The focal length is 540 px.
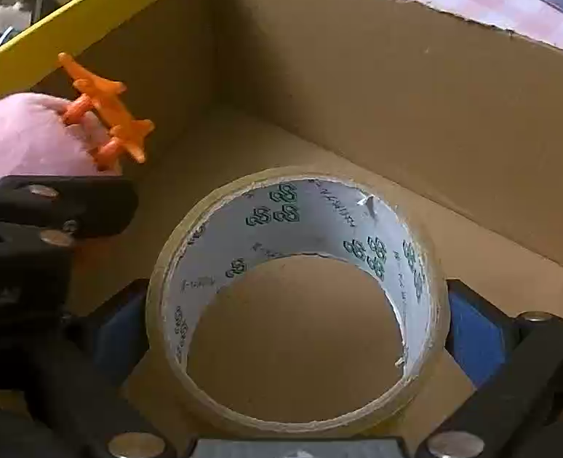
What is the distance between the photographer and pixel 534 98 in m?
0.199

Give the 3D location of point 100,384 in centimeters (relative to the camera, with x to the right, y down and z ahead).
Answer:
(-2.6, 2.3, 7.4)

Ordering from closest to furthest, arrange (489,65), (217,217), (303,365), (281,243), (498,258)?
1. (217,217)
2. (281,243)
3. (489,65)
4. (303,365)
5. (498,258)

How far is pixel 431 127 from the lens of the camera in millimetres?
244

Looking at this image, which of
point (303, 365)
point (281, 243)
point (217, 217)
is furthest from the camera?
point (303, 365)

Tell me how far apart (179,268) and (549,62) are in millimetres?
157

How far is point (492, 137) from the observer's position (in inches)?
8.91

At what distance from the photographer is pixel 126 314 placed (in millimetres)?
117

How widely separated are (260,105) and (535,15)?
0.889ft

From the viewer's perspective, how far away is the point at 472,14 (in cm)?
39.9

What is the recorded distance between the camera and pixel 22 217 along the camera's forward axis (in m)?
0.103

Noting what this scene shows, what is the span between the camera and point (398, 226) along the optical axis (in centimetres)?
13.9

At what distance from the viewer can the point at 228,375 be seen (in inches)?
9.01

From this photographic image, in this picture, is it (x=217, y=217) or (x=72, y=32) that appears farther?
(x=72, y=32)

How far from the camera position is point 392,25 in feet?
0.714

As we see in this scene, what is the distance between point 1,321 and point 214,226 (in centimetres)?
6.9

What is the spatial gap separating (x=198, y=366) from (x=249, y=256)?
0.091 metres

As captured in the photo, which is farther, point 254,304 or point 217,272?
point 254,304

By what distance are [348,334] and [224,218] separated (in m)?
0.115

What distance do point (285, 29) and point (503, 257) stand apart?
0.522ft

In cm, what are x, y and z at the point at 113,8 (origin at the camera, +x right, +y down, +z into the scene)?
(-7.5, -9.5, 21.6)

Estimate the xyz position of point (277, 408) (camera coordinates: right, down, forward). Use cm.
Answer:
(-0.2, 7.6, 22.1)

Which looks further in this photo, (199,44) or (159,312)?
(199,44)
